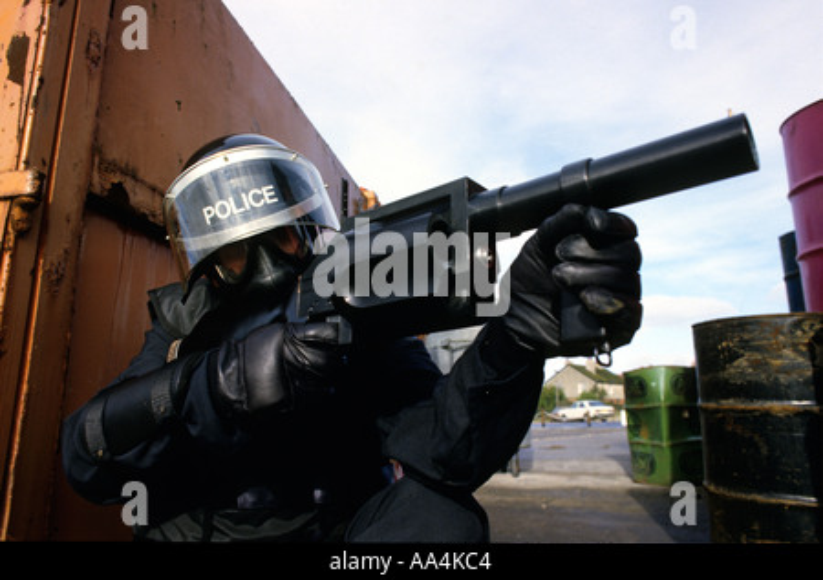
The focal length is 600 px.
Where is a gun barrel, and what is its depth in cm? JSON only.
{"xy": [624, 174], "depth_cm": 65.0}
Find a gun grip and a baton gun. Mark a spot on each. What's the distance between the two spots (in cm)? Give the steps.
Gun grip: at (582, 328), depth ≈ 65.5 cm
Baton gun: at (470, 222), depth ≈ 75.2 cm
Offset in the image plane ≈ 16.9 cm
Depth offset = 75.2 − 65.5 = 9.7 cm
Distance = √(offset in the image plane² + depth offset²) = √(16.9² + 9.7²) = 19.5 cm
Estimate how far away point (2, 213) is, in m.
0.858
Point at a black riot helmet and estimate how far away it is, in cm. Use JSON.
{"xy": [245, 213], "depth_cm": 103.6}
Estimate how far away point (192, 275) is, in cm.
108.7
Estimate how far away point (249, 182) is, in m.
1.067
